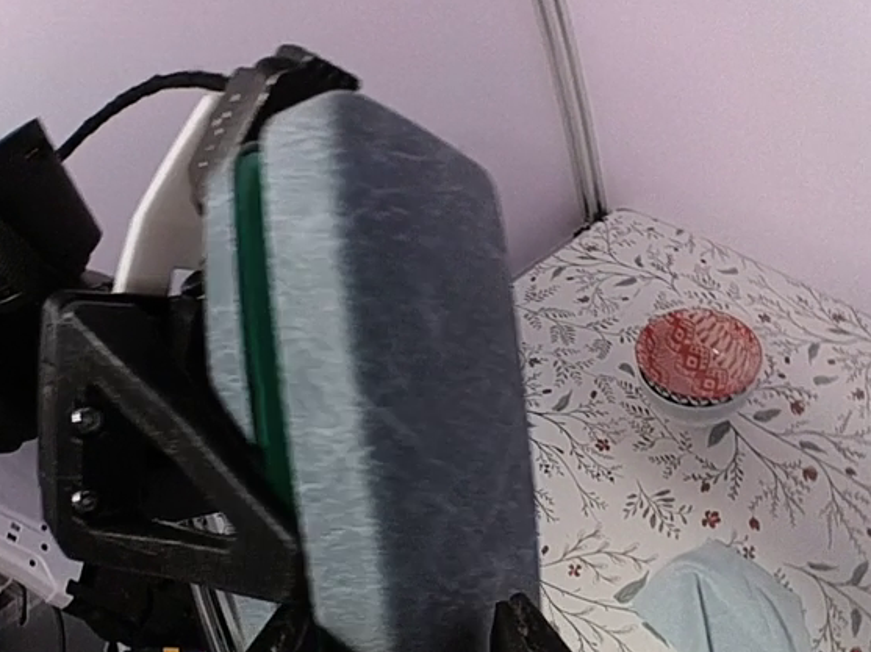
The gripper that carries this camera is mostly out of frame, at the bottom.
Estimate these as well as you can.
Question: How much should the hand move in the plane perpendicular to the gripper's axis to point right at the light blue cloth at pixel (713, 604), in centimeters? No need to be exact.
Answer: right by 24 centimetres, then down by 23 centimetres

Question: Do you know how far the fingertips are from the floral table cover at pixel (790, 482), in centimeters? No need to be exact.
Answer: 44 centimetres

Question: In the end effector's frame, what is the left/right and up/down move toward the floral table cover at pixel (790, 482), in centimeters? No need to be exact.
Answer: right by 34 centimetres, then down by 17 centimetres

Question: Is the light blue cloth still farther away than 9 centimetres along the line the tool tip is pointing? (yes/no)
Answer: yes

